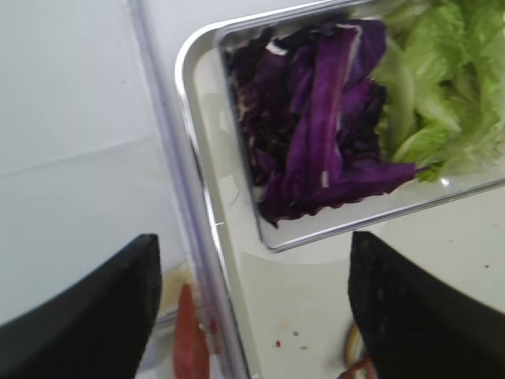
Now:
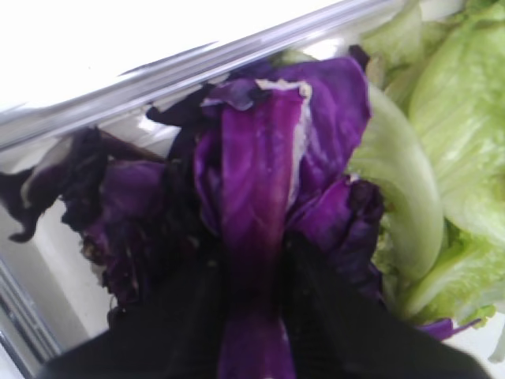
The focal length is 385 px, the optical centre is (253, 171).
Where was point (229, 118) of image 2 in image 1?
[321, 37]
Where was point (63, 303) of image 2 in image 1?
[207, 141]
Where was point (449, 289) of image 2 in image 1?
[415, 147]
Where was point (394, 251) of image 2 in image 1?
[388, 130]
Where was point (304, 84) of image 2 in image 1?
[357, 26]
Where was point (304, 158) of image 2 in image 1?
[352, 64]
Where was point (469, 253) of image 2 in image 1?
[426, 127]
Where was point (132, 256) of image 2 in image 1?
[265, 99]
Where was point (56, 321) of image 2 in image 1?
[201, 151]
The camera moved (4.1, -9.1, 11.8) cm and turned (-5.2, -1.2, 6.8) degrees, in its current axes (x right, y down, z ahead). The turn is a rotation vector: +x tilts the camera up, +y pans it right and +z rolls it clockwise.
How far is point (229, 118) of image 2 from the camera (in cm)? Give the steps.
Match in image 1: (321, 37)
Lens distortion: small
Without the rotation = (321, 37) rotated by (5.2, 1.2, -6.8) degrees = (313, -12)
Disparity in y = -12 - 118 = -130 px
Pixels from centre = -12 - 171 = -183 px
Depth = (focal length * move down - pixels from centre * move ahead) / disparity = (385 * (-9.1) - (-183) * 11.8) / (-130) = (-3503.5 - (-2159.4)) / (-130) = -1344.1 / (-130) = 10.3 cm
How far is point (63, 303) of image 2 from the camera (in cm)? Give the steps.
Match in image 1: (207, 141)
Lens distortion: small
Without the rotation = (207, 141) rotated by (5.2, 1.2, -6.8) degrees = (209, 111)
Disparity in y = 111 - 303 = -192 px
Pixels from centre = 111 - 171 = -60 px
Depth = (focal length * move down - pixels from centre * move ahead) / disparity = (385 * (-9.1) - (-60) * 11.8) / (-192) = (-3503.5 - (-708)) / (-192) = -2795.5 / (-192) = 14.6 cm
